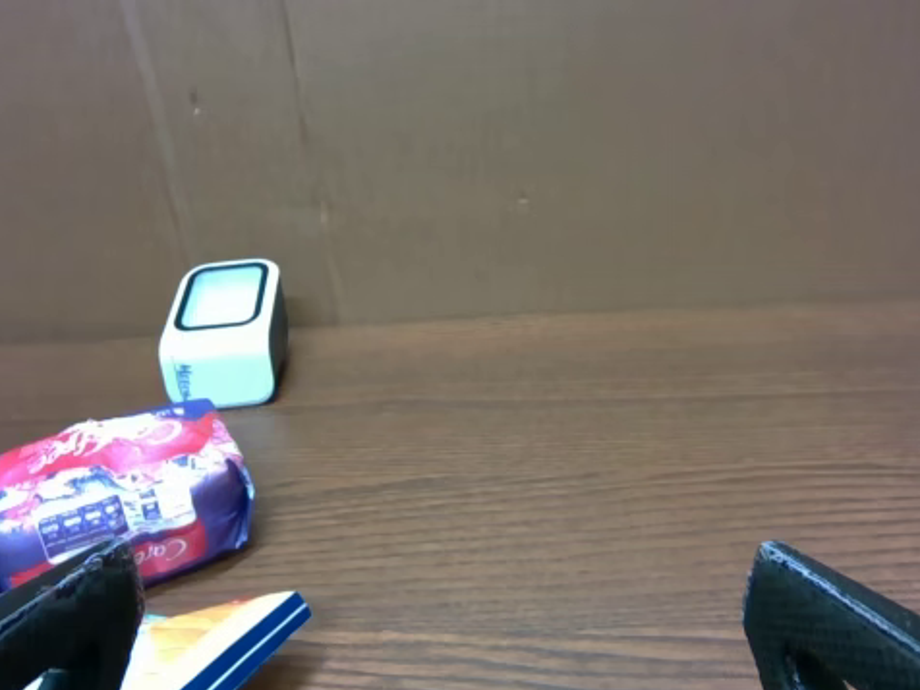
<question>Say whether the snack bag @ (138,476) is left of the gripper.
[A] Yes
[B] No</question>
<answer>[A]</answer>
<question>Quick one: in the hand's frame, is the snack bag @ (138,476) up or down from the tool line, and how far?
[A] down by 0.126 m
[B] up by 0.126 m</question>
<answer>[A]</answer>
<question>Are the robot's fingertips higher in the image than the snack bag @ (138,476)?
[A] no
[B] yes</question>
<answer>[A]</answer>
